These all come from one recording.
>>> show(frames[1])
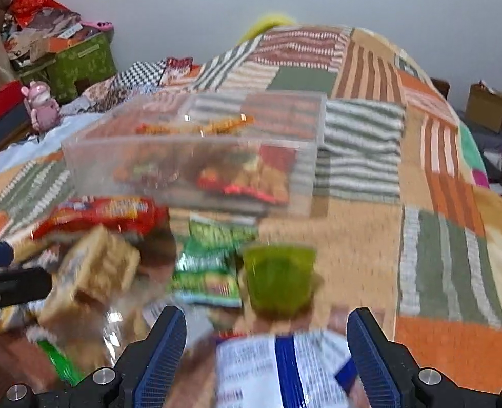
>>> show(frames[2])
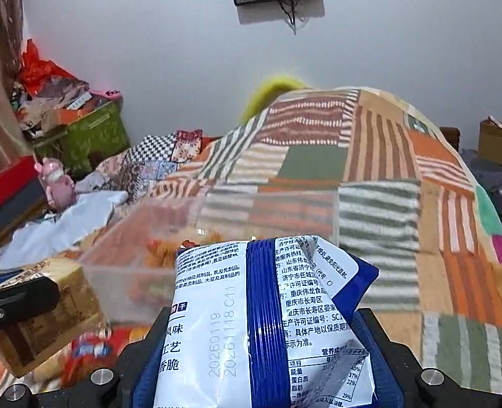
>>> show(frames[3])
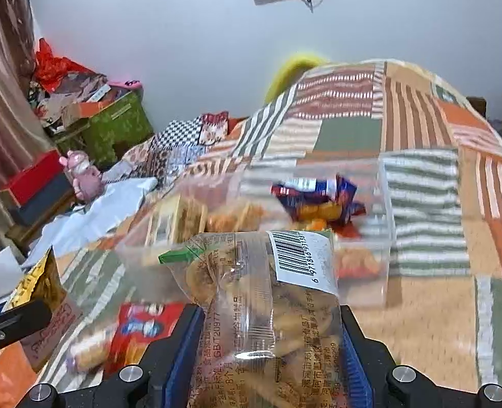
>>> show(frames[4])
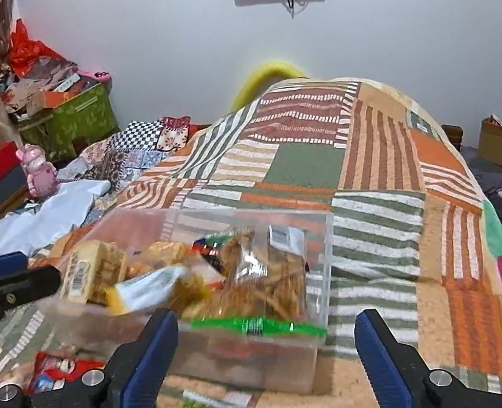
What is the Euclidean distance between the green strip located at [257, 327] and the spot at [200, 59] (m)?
1.596
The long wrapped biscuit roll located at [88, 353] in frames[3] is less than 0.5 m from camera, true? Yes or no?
yes
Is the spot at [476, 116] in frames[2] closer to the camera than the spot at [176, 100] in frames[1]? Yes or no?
no
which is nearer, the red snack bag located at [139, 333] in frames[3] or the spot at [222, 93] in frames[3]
red snack bag located at [139, 333] in frames[3]
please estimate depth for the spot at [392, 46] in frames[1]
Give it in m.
0.709
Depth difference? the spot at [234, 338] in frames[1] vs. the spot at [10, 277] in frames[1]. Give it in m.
0.051
